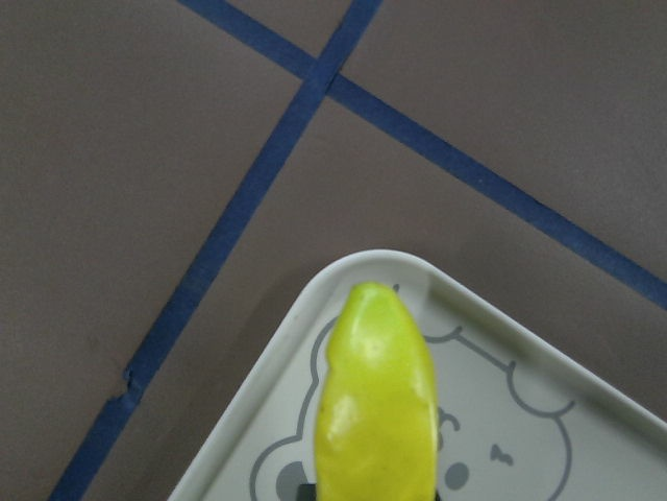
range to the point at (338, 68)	19 cm.
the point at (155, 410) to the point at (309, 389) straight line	6 cm.
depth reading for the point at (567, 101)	20 cm.
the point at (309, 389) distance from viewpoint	18 cm.
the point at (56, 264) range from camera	17 cm.
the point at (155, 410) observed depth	18 cm.
